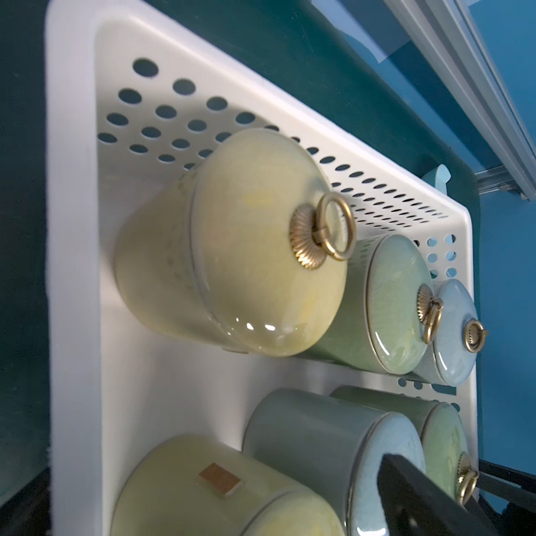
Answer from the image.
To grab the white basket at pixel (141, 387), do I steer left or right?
left
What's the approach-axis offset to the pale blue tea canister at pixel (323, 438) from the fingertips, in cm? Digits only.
5.1
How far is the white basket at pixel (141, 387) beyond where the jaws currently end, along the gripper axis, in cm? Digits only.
5.9
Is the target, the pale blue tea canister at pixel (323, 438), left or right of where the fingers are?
right
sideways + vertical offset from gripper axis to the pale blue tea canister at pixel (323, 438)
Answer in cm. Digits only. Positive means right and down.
4.8, 5.4
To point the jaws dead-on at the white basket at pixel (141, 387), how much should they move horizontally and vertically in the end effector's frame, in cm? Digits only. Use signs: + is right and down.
-5.0, 2.8
